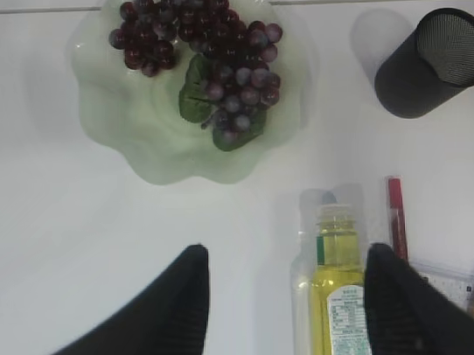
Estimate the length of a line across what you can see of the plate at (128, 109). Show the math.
True size ≈ 21.6 cm
Opposite edges: (77, 79), (305, 76)
Apparent size = √((305 − 77)² + (79 − 76)²) = 228 px
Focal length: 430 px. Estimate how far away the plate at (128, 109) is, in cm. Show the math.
Distance from the camera = focal length × true size / apparent size = 430 × 21.6 / 228 = 40.7 cm
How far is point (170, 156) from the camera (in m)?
0.434
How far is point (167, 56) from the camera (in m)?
0.445
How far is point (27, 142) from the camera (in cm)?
42.9
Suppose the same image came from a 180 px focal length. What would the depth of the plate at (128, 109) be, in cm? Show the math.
Distance from the camera = focal length × true size / apparent size = 180 × 21.6 / 228 = 17.1 cm
